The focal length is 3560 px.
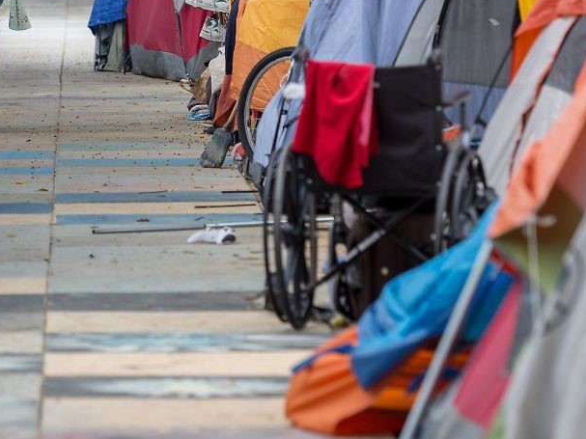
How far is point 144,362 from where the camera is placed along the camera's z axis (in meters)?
12.8

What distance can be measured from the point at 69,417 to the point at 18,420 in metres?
0.16

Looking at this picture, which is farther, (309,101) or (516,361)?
(309,101)

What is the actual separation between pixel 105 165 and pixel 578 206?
14473 millimetres

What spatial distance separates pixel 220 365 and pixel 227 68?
12439 mm

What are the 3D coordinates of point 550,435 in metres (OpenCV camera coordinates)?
(0.60, 0.50, 8.31)

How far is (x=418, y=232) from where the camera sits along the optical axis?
13509 mm

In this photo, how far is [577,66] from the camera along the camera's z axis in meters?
13.7

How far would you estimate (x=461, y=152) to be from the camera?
41.3ft

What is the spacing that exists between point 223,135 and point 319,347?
36.5 ft

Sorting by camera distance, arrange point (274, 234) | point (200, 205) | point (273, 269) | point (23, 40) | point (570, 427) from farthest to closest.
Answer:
1. point (23, 40)
2. point (200, 205)
3. point (273, 269)
4. point (274, 234)
5. point (570, 427)

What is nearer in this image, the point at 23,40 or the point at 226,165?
the point at 226,165

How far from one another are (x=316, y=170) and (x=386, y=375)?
2.64m

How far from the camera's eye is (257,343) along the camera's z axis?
13.4 m

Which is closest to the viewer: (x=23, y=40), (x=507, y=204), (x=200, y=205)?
(x=507, y=204)

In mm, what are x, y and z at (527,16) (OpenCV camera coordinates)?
(981, -848, 14889)

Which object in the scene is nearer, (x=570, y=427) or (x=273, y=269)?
(x=570, y=427)

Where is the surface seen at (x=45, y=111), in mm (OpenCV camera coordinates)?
(-2102, -920, 30399)

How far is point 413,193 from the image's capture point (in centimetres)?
1333

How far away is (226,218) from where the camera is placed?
19084 mm

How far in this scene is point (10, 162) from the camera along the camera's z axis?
23989 mm

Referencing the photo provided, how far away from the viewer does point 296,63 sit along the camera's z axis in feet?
56.0

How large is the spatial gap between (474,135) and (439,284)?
5.76 meters
